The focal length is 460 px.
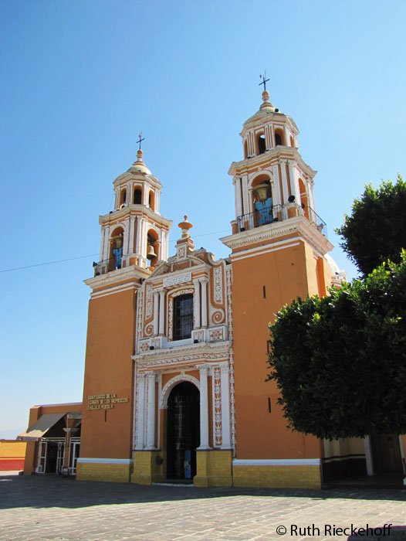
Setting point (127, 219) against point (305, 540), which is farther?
point (127, 219)

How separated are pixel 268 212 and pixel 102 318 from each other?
924cm

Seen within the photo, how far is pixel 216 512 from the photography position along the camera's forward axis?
9906 millimetres

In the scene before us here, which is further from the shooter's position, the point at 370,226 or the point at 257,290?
the point at 257,290

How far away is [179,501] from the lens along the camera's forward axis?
479 inches

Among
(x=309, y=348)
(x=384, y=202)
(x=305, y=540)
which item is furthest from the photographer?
(x=384, y=202)

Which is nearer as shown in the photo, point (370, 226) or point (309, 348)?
point (309, 348)

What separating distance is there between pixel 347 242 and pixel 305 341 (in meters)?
6.96

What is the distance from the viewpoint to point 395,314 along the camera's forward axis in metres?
7.54

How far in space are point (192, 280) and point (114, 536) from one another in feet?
40.7

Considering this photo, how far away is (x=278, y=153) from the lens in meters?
18.9

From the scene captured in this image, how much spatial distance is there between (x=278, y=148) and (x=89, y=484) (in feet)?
50.4

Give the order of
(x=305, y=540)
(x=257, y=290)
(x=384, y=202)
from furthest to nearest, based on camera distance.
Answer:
(x=257, y=290)
(x=384, y=202)
(x=305, y=540)

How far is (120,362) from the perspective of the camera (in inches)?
793

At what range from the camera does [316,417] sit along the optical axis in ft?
24.9

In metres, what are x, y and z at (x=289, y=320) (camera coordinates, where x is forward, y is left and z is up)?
(8.77, -1.64, -0.95)

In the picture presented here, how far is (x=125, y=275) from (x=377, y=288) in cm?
1490

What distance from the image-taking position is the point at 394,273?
808 centimetres

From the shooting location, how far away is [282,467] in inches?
570

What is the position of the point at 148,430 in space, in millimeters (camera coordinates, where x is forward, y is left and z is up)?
(18172, 2154, -6309)

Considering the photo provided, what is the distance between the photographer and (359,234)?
14055 mm

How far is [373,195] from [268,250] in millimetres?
4454

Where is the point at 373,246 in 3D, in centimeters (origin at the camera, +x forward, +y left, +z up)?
(1384, -513, 71)
